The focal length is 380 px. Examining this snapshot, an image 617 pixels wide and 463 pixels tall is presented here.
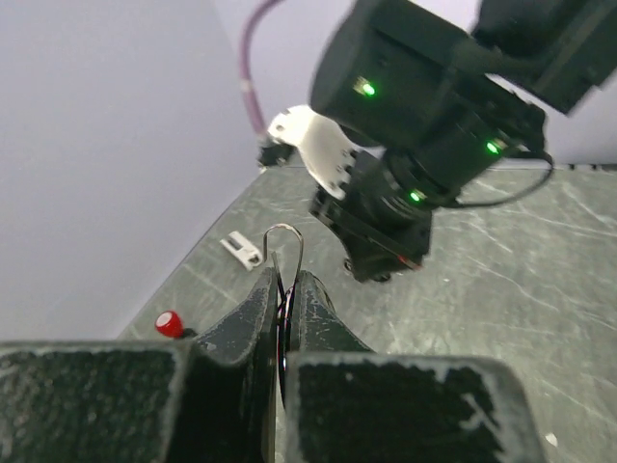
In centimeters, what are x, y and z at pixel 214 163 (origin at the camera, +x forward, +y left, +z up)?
(82.2, 20.3, 15.4)

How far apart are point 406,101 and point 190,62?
26.09 inches

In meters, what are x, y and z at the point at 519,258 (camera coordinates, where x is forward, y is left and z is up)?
(0.510, -0.288, -0.032)

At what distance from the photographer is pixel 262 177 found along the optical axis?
0.91 metres

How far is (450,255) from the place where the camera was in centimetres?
55.3

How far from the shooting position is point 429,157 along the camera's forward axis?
0.764 feet

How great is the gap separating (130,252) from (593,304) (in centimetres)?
70.5

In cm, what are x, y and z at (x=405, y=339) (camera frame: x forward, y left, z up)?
(48.0, -12.5, -13.3)

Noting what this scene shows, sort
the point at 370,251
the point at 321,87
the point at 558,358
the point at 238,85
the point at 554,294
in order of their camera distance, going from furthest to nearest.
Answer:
the point at 238,85, the point at 554,294, the point at 558,358, the point at 370,251, the point at 321,87

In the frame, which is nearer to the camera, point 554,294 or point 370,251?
point 370,251

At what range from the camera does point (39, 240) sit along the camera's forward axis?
22.09 inches

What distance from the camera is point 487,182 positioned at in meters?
0.64

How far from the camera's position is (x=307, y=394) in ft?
0.12

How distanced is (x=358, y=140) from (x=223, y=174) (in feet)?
2.10

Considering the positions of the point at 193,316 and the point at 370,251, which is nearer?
the point at 370,251

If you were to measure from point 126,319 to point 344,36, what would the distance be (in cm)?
66.8

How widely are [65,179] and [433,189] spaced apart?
0.57 meters

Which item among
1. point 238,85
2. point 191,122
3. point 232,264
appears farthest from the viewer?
point 238,85

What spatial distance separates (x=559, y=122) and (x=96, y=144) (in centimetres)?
75.6

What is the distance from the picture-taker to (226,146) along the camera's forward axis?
844mm

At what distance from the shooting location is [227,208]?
85.5cm

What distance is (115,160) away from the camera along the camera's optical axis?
2.098 feet

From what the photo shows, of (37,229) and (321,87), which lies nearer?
(321,87)
